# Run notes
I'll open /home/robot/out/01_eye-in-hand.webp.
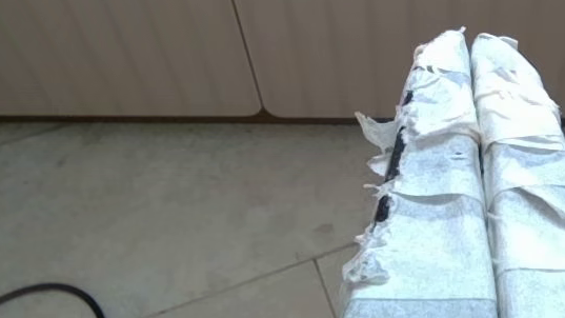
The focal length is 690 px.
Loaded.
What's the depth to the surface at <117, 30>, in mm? 858 mm
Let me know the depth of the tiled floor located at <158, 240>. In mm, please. 918 mm
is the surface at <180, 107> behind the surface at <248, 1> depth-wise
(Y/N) Y
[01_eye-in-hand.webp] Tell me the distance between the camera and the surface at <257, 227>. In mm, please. 910 mm
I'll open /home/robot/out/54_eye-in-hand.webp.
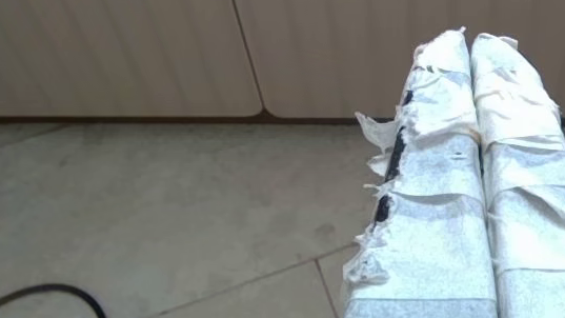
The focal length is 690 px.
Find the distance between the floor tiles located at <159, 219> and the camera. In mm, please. 941 mm
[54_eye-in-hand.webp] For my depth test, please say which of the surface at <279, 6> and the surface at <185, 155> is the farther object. The surface at <185, 155>
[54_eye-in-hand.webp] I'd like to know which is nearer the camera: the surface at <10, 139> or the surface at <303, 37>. The surface at <303, 37>
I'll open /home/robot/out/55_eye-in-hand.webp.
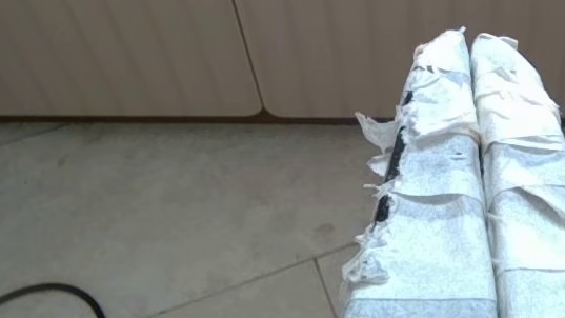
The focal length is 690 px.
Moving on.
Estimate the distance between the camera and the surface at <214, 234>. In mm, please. 913 mm
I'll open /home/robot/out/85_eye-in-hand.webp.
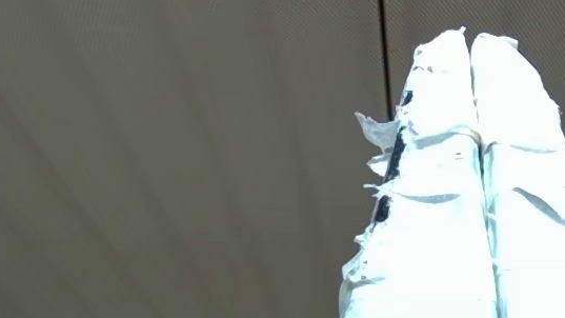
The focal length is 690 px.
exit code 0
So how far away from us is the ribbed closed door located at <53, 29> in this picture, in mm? 327 mm
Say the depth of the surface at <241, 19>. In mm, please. 316 mm
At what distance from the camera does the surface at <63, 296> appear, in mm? 549 mm
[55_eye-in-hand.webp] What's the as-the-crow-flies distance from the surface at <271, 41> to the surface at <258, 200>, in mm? 222 mm
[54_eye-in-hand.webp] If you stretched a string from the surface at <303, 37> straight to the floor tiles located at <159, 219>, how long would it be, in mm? 310 mm
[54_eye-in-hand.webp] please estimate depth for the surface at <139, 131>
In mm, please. 1039 mm
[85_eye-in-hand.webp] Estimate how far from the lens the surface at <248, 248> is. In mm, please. 490 mm
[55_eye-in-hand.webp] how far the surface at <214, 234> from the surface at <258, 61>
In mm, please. 227 mm
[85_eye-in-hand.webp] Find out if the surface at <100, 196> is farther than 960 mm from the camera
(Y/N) N
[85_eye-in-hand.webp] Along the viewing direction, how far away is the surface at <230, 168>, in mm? 411 mm
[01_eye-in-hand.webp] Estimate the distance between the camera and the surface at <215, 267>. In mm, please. 884 mm
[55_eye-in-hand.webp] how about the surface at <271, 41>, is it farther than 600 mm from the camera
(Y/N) Y
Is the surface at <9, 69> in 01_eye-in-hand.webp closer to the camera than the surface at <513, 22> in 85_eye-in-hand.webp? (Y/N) N
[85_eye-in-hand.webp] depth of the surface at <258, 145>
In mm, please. 392 mm
